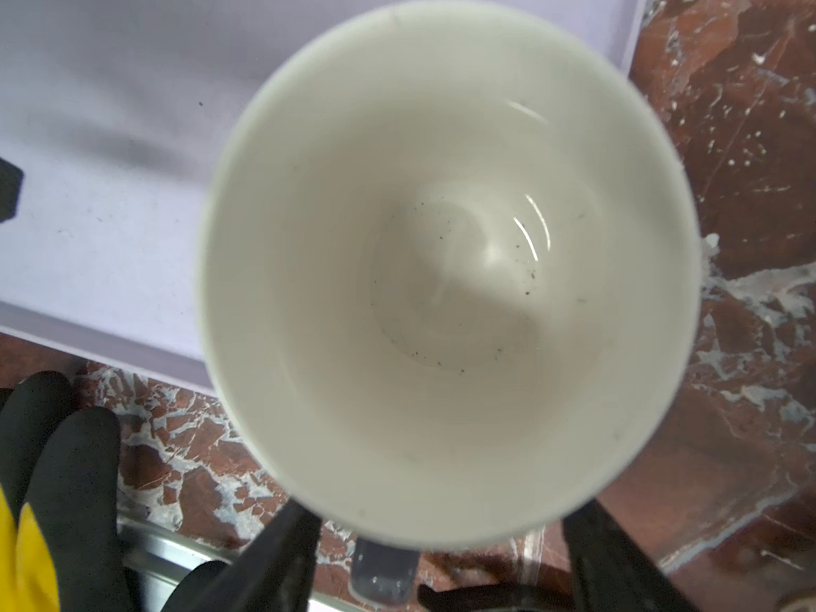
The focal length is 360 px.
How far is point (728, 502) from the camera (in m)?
0.14
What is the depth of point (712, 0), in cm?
13.7
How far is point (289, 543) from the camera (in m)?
0.07
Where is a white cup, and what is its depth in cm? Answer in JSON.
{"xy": [451, 272], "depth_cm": 14.1}
